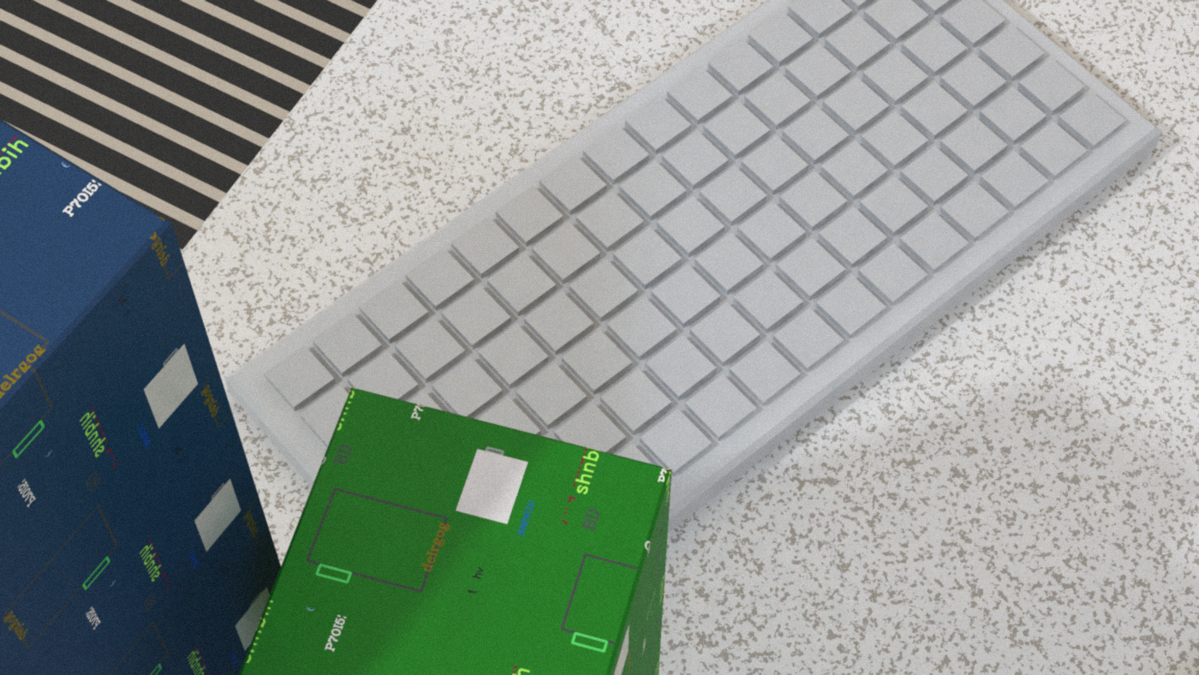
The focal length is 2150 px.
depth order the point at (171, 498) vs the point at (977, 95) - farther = point at (977, 95)
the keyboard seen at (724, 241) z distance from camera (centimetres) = 71
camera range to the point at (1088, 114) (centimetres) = 73
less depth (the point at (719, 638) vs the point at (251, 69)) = point at (719, 638)
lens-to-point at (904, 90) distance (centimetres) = 74
